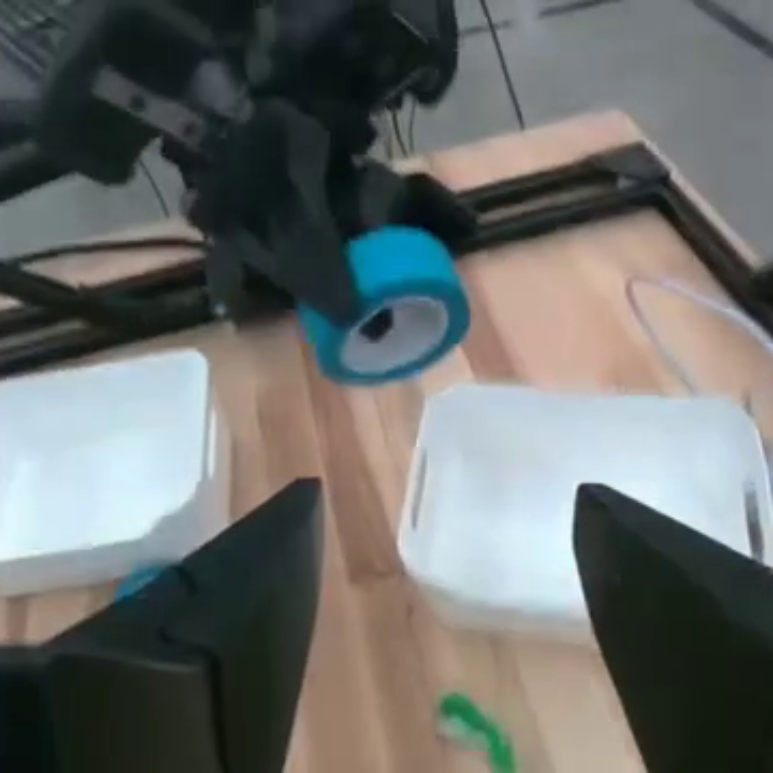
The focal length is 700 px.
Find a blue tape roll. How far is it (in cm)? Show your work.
Location: (396, 256)
Edge pixels: (307, 339), (457, 275)
Size in the image = √((457 - 307)² + (339 - 275)²) = 163 px
True size ≈ 5.7 cm
Depth = focal length × true size / size in the image = 700 × 5.7 / 163 = 24.5 cm
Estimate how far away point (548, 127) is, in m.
0.777
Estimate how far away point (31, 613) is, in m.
0.480
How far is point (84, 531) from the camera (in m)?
0.507
